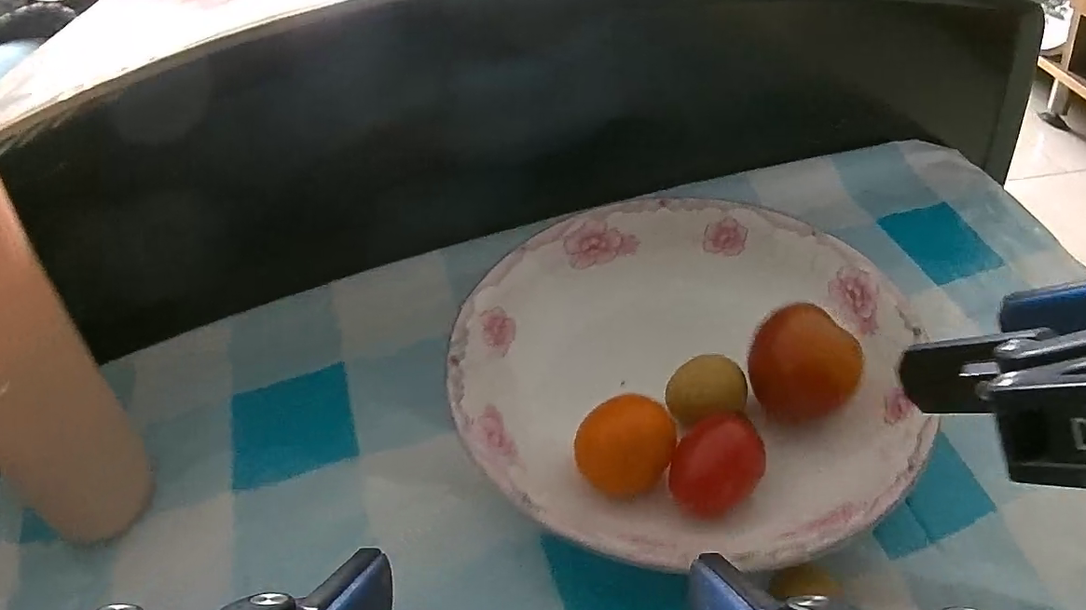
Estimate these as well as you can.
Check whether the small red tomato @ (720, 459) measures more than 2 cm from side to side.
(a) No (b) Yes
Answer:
b
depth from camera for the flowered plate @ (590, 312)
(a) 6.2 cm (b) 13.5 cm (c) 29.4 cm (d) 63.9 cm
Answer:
c
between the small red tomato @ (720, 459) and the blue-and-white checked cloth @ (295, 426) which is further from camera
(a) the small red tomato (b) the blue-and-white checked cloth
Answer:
b
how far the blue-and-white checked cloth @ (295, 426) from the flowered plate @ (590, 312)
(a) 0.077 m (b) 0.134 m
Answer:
b
